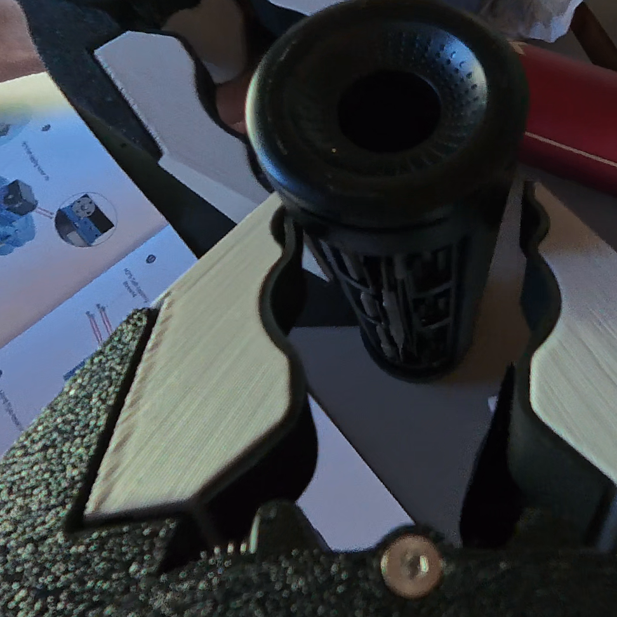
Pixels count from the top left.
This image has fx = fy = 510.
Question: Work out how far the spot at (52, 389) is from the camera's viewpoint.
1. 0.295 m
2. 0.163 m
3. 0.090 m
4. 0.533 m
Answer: 1.

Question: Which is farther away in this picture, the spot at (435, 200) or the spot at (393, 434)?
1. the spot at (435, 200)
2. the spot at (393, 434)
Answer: 2.

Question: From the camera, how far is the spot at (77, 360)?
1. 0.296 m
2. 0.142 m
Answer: 1.

